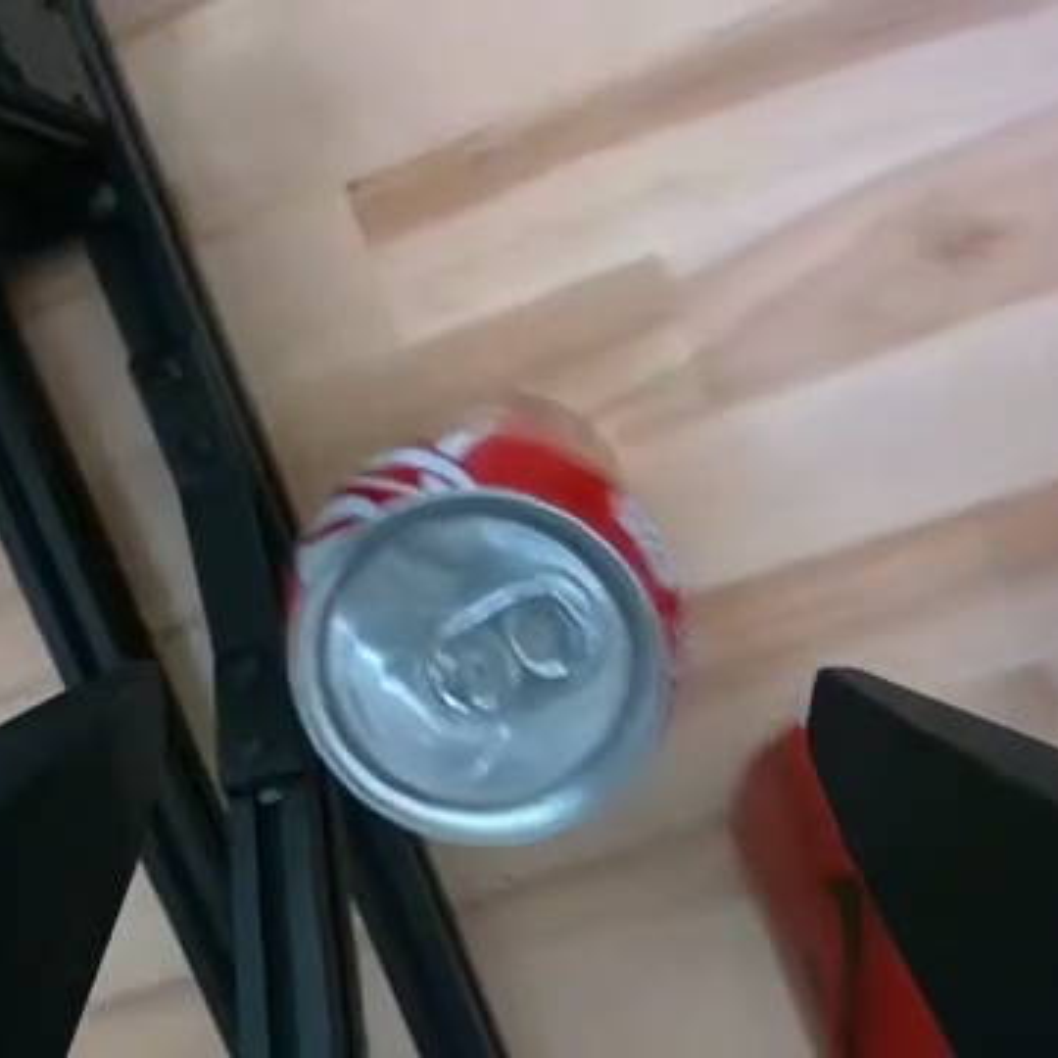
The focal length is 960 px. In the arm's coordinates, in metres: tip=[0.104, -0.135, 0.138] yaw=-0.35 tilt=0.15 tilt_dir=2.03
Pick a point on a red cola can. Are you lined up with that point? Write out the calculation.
Red cola can: pixel (489, 598)
Going straight down, the gripper lands at: (496, 616)
Gap right in the image ≈ -0.001 m
Gap up in the image ≈ 0.003 m
Image right, in the arm's axes = (cos(yaw), sin(yaw)) = (cos(-0.35), sin(-0.35)) = (0.939, -0.343)
Image up, in the arm's axes = (-sin(yaw), cos(yaw)) = (0.343, 0.939)
Move = gap right · image right + gap up · image up = -0.001 · (0.939, -0.343) + 0.003 · (0.343, 0.939) = (0.000, 0.003) m
Target = tip + move = (0.104, -0.135) + (0.000, 0.003) = (0.104, -0.132) m
Length of the move = √(0.000² + 0.003²) = 0.003 m
Lined up (within 0.02 m)? 0.003 < 0.02, so yes
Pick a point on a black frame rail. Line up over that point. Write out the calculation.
Black frame rail: pixel (254, 865)
Going straight down, the gripper lands at: (496, 616)
Gap right in the image ≈ -0.050 m
Gap up in the image ≈ -0.072 m
Image right, in the arm's axes = (cos(yaw), sin(yaw)) = (cos(-0.35), sin(-0.35)) = (0.939, -0.343)
Image up, in the arm's axes = (-sin(yaw), cos(yaw)) = (0.343, 0.939)
Move = gap right · image right + gap up · image up = -0.050 · (0.939, -0.343) + (-0.072) · (0.343, 0.939) = (-0.072, -0.050) m
Target = tip + move = (0.104, -0.135) + (-0.072, -0.050) = (0.032, -0.185) m
Length of the move = √((-0.072)² + (-0.050)²) = 0.088 m
Lined up to begin with (within 0.02 m)? 0.088 ≥ 0.02, so no
